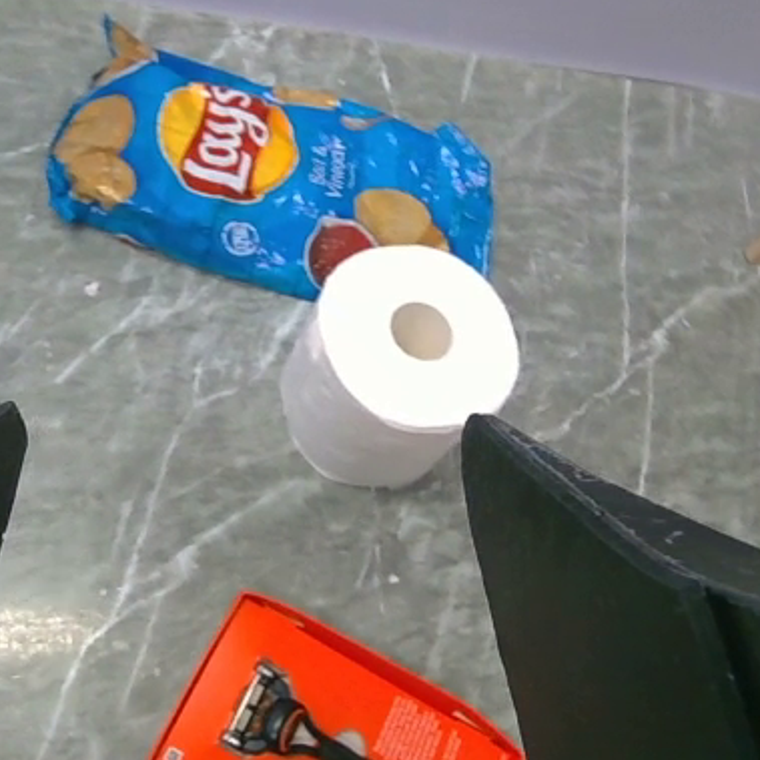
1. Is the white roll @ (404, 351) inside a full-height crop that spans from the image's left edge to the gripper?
no
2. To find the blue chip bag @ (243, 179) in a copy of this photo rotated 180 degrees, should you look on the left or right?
right
